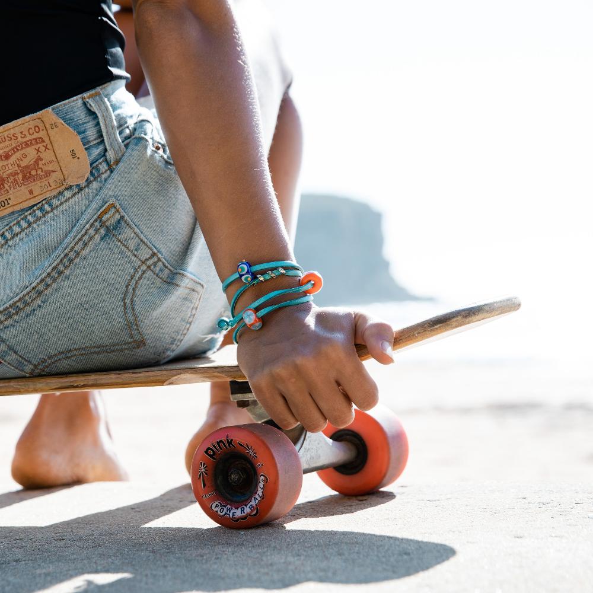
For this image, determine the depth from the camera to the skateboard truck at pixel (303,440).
79.9cm
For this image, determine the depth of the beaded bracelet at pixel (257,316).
68.1cm
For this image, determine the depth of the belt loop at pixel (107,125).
75.3cm
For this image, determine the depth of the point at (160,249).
76.1cm
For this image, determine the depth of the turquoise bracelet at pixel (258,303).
68.5cm
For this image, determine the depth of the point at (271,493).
71.8cm
